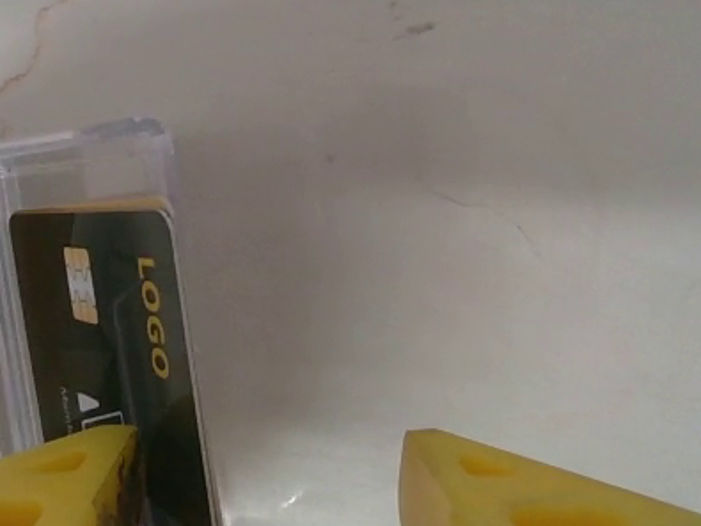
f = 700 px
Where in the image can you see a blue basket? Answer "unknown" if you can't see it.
unknown
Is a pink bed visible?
no
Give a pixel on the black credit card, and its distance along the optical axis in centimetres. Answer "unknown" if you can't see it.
(110, 317), 10.2 cm
